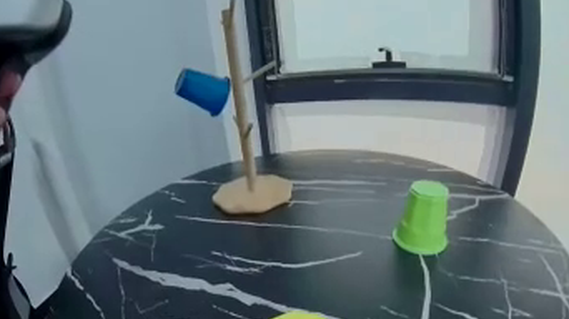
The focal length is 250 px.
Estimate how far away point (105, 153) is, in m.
0.912
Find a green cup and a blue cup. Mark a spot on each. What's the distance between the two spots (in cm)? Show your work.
Green cup: at (421, 231), depth ≈ 28.5 cm
Blue cup: at (207, 90), depth ≈ 37.6 cm
Offset in the image plane ≈ 36.0 cm
Depth offset = 37.6 − 28.5 = 9.1 cm
Straight-line distance = √(offset in the image plane² + depth offset²) = √(36.0² + 9.1²) = 37.1 cm
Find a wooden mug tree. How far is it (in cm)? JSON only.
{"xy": [255, 193], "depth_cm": 48.7}
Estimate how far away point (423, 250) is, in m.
0.290
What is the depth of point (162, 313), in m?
0.253
